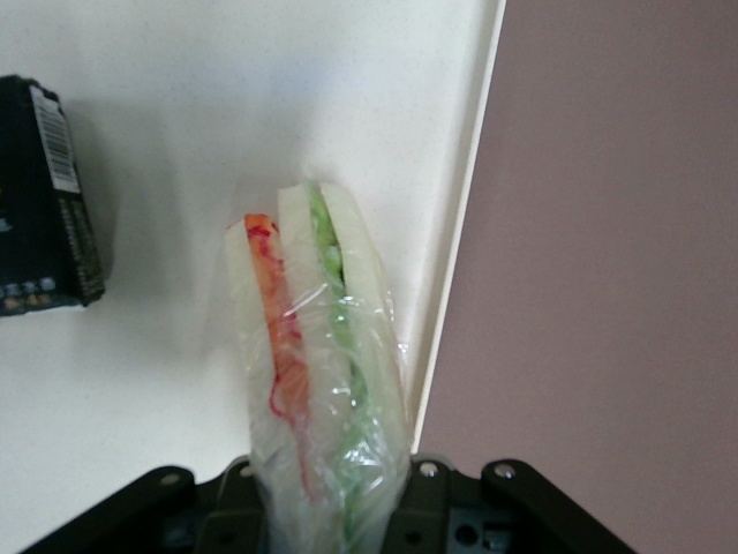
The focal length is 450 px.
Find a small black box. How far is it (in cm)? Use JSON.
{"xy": [46, 195], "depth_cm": 14.1}
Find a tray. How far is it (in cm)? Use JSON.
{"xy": [231, 104], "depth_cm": 17.6}
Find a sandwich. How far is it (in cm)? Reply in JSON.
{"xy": [311, 358], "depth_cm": 12.5}
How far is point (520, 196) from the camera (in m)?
0.213
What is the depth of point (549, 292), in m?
0.223
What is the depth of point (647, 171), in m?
0.229
